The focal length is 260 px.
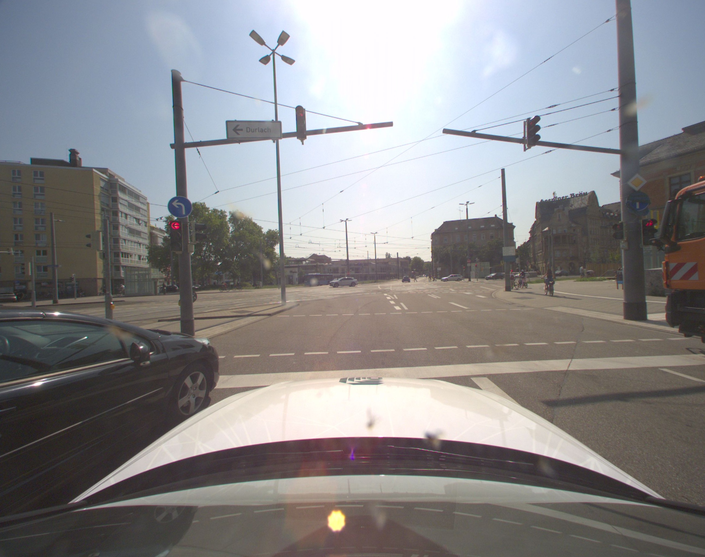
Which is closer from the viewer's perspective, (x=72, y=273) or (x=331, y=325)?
(x=331, y=325)

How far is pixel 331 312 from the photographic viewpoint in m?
12.0

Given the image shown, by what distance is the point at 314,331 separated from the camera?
7.66 m

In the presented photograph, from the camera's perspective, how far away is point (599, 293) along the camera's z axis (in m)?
15.5

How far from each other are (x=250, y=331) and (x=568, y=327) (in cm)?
923

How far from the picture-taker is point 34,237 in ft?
149

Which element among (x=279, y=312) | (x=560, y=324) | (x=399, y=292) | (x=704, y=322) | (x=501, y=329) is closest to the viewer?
(x=704, y=322)

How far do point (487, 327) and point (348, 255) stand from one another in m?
48.8

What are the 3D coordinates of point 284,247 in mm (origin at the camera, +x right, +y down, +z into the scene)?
(-4103, -1607, 14742)

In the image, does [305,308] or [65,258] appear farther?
[65,258]

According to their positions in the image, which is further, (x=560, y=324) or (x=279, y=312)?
(x=279, y=312)

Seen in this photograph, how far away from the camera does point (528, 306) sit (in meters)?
13.2

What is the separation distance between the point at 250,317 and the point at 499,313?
1017 centimetres

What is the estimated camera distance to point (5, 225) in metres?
44.3

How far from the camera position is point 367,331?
746 centimetres

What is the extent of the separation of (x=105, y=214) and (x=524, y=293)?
70.0 m

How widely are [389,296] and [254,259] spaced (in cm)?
6505

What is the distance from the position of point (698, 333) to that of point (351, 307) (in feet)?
37.5

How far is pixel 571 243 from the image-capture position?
79629mm

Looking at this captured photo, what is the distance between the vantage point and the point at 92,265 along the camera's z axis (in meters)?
47.4

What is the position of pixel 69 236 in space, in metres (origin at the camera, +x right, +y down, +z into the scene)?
(-50.87, -7.11, 46.54)

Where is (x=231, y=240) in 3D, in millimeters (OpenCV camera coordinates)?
(-30031, -8582, 62847)

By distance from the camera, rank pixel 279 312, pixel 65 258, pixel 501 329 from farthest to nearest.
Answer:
pixel 65 258, pixel 279 312, pixel 501 329
